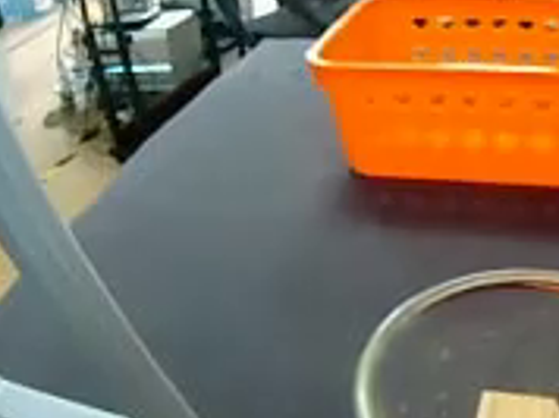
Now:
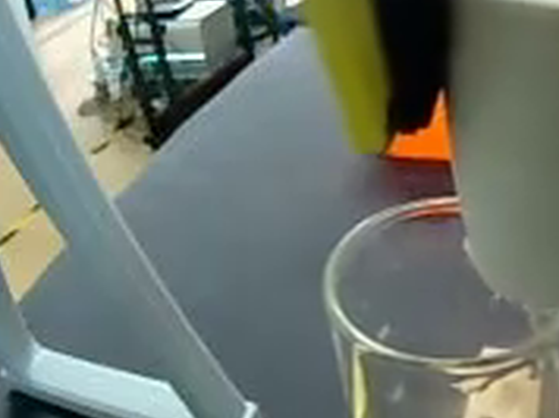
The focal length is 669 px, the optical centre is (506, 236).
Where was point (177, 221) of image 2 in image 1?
[142, 240]
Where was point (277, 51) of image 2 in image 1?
[244, 64]
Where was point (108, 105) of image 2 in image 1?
[73, 116]
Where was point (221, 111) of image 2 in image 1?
[187, 126]
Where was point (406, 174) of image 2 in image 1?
[377, 195]
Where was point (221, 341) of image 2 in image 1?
[187, 370]
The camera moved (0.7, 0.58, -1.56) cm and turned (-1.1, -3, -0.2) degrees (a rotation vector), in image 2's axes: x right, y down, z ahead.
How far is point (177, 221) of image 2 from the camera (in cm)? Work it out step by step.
Same point in image 1: (142, 240)
Lens distortion: too large to triangulate
Depth by eye ≈ 41.2 cm
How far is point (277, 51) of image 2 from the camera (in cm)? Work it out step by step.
Same point in image 1: (244, 64)
Lens distortion: too large to triangulate
Depth by eye ≈ 64.1 cm
